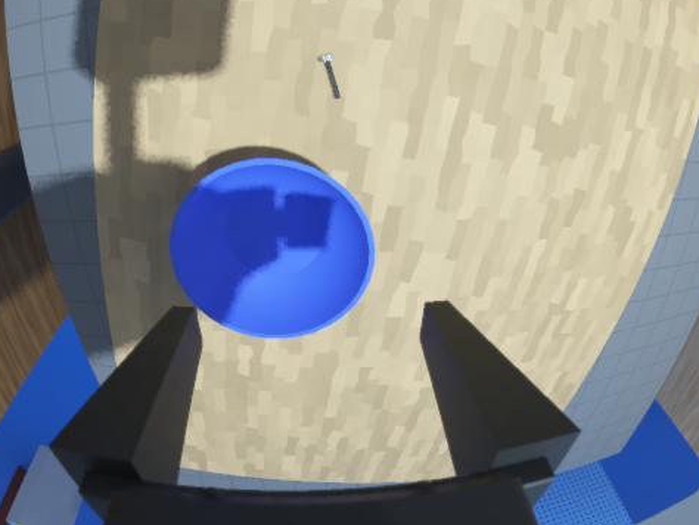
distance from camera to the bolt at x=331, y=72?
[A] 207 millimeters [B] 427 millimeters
[A]

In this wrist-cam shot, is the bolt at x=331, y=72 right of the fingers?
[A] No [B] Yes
[B]

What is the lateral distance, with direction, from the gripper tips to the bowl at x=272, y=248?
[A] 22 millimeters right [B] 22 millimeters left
[B]

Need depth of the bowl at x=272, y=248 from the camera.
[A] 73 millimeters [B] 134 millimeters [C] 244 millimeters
[C]

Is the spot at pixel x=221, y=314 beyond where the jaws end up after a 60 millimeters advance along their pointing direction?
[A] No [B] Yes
[B]

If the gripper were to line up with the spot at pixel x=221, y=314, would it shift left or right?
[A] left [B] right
[A]

